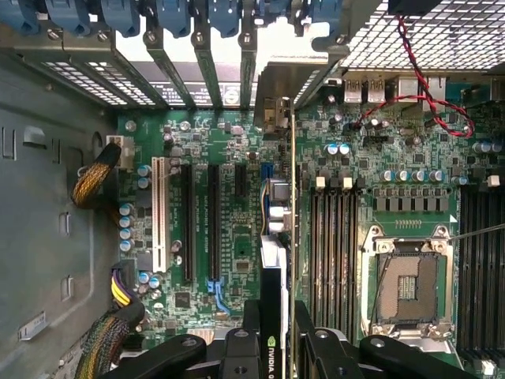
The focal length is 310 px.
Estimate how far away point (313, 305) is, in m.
0.25
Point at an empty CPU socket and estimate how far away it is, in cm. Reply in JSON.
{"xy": [405, 288], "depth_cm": 25.3}
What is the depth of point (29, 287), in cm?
15.2
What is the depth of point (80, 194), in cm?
17.5
